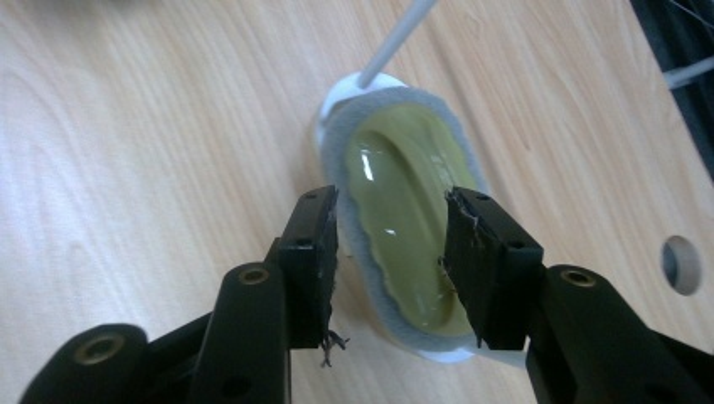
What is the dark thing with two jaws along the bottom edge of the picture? It is a black robotic gripper.
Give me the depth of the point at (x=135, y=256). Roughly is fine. 18 cm
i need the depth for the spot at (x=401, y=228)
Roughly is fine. 17 cm
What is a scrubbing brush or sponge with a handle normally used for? It is normally used for scrubbing surfaces clean.
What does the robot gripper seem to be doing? Reaching to grasp an object
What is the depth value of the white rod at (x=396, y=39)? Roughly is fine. 17 cm
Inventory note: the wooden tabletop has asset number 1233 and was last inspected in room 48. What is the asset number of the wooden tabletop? 1233
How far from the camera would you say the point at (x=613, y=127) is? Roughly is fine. 31 cm
